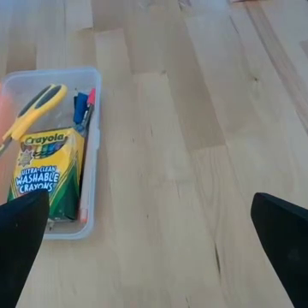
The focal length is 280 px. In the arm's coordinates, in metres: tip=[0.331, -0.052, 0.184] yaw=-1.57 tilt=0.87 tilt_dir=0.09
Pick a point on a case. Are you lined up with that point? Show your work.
Case: pixel (90, 175)
Going straight down, the gripper lands at: (157, 270)
Gap right in the picture ≈ -0.067 m
Gap up in the picture ≈ 0.096 m
Picture right, in the arm's axes = (cos(yaw), sin(yaw)) = (cos(-1.57), sin(-1.57)) = (0.001, -1.000)
Picture up, in the arm's axes = (-sin(yaw), cos(yaw)) = (1.000, 0.001)
Move = gap right × picture right + gap up × picture up = -0.067 × (0.001, -1.000) + 0.096 × (1.000, 0.001) = (0.096, 0.067) m
Target = tip + move = (0.331, -0.052) + (0.096, 0.067) = (0.427, 0.015) m
Length of the move = √(0.096² + 0.067²) = 0.117 m
Lined up (within 0.02 m)? 0.117 ≥ 0.02, so no
